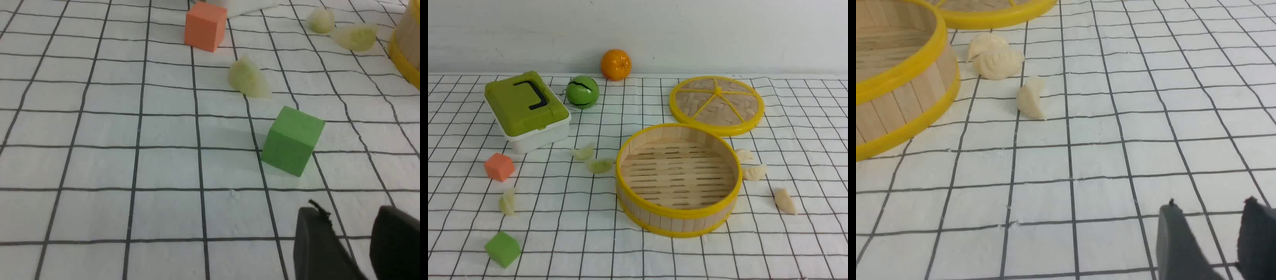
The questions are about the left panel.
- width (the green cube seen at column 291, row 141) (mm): 34
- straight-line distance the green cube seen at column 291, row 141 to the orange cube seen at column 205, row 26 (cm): 17.7
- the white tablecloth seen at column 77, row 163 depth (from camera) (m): 0.254
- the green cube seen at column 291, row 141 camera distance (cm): 25.4
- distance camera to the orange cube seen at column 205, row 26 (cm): 36.6
